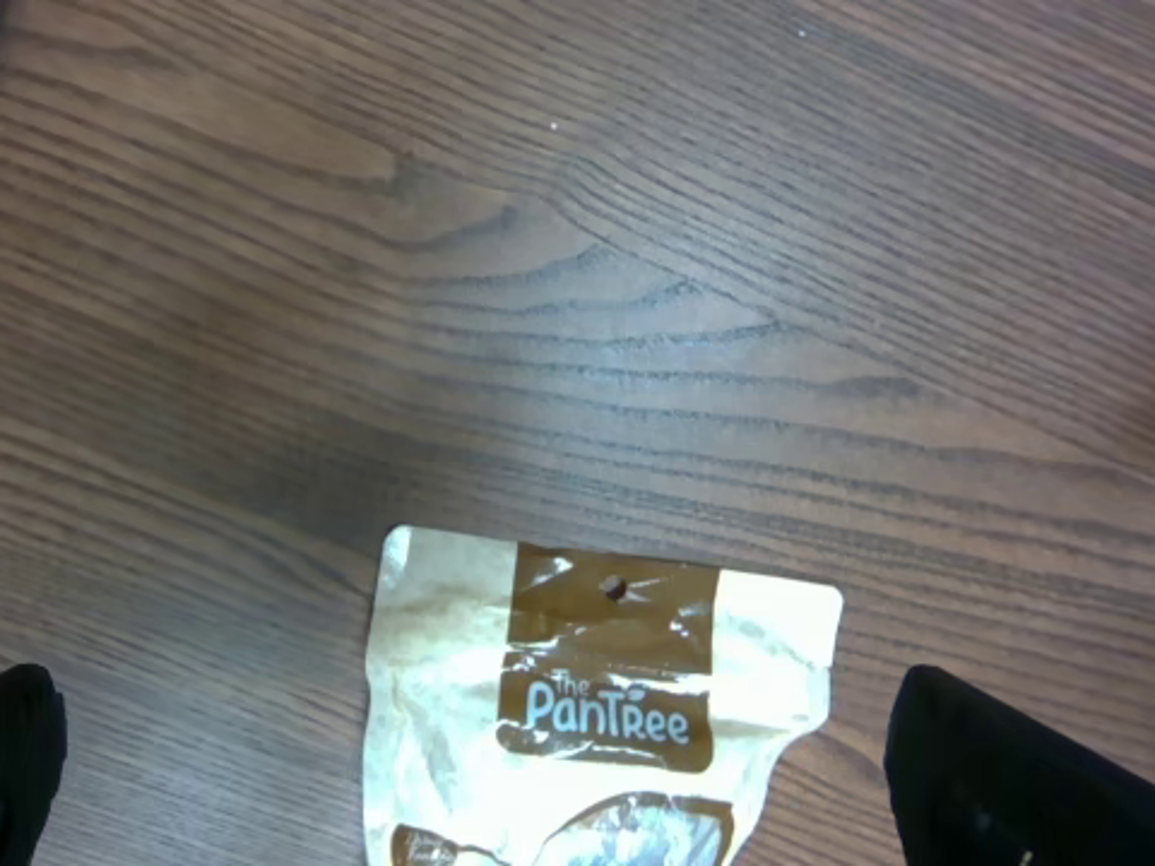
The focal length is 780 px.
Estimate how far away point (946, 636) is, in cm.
27.3
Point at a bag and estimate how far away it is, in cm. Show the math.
Pixel: (602, 684)
Opposite edges: (372, 693), (784, 746)
Size in pixels = √((784 − 372)² + (746 − 693)²) = 415 px
Actual size ≈ 14.7 cm
Depth = focal length × actual size ÷ size in pixels = 780 × 14.7 ÷ 415 = 27.6 cm
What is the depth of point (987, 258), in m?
0.253
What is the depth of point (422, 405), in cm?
25.2
